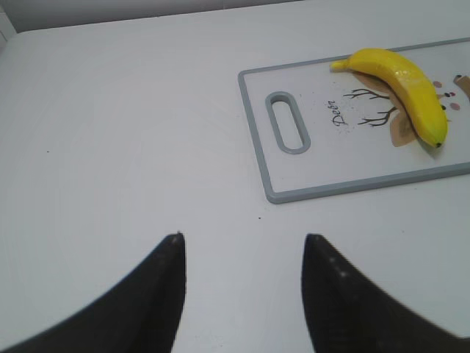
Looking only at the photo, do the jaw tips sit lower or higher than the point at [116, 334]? higher
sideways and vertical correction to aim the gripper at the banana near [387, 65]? 0.190 m right; 0.028 m up
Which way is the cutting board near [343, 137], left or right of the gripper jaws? right
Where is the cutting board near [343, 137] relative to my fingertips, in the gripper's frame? 0.124 m right; 0.049 m down; 0.320 m forward
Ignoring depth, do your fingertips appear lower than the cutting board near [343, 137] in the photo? yes
